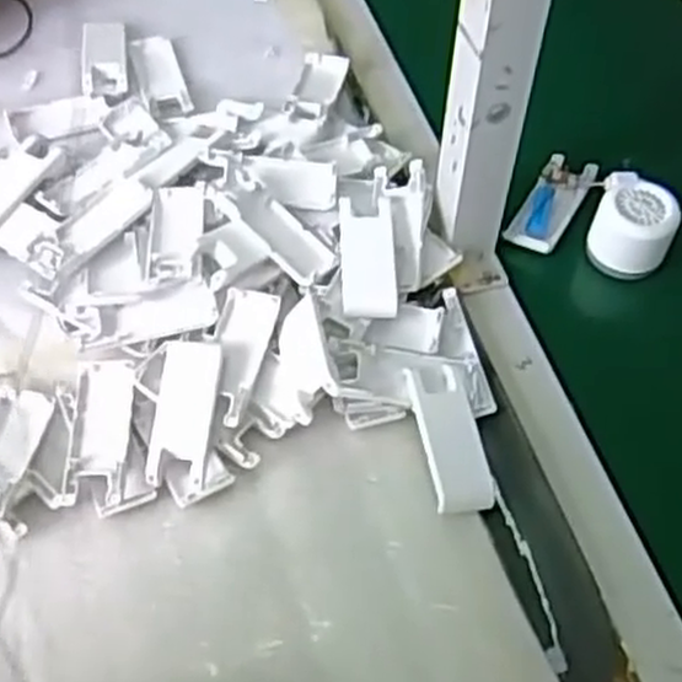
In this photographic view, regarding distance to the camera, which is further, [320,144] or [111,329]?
[320,144]

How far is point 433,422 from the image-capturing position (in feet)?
2.032

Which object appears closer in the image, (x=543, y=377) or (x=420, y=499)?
(x=420, y=499)

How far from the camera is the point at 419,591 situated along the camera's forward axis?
572 millimetres

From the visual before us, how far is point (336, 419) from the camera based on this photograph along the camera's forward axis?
2.071 ft

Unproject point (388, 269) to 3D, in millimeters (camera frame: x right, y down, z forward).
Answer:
(34, -50, 676)

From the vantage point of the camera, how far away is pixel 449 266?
2.265 ft

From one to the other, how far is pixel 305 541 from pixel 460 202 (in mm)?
264

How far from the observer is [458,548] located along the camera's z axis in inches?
23.13

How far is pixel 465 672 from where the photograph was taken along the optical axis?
0.545m

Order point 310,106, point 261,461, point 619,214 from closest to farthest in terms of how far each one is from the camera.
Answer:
point 261,461, point 619,214, point 310,106

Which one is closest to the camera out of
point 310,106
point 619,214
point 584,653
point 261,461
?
point 584,653

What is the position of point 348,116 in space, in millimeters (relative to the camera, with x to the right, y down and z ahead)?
(5, -188, 801)

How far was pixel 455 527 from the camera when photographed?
0.594m

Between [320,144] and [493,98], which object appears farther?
[320,144]

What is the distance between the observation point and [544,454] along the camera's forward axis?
63.5 cm

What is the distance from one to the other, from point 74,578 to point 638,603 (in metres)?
0.350

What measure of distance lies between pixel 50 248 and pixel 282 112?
22.7cm

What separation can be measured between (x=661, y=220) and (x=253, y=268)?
0.981 feet

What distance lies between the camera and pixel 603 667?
0.552 metres

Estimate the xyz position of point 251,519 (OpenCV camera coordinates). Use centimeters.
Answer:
(-5.8, 11.5, 59.8)

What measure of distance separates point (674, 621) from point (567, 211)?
0.333m

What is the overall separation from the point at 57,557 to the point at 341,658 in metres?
0.188
